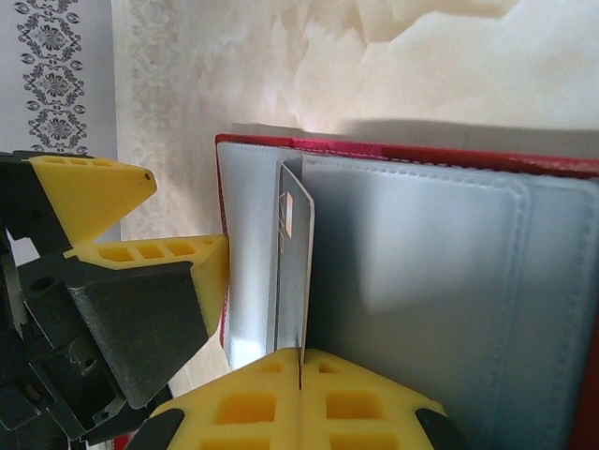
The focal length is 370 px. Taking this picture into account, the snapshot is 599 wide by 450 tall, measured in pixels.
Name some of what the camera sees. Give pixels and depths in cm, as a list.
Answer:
- card [293,262]: 10.3 cm

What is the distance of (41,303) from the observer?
0.335ft

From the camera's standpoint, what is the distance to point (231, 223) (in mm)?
158

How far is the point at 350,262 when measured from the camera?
89 millimetres

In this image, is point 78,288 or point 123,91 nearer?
point 78,288

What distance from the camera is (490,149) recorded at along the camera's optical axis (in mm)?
66

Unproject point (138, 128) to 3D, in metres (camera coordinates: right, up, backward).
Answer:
(-0.159, 0.099, -0.362)

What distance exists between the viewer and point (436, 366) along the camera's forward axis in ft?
0.235

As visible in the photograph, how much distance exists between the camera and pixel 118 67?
1.472ft

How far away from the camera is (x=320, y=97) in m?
0.108

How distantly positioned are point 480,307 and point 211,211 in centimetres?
15.6

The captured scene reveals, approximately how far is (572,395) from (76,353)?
0.417 ft

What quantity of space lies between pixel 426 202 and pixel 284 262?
0.175 ft

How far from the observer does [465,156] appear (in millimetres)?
70

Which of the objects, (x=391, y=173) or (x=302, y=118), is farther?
(x=302, y=118)

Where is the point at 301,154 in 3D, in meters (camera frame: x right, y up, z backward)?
(0.001, 0.022, -0.109)

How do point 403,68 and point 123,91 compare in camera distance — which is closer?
point 403,68

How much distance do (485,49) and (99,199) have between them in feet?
0.689
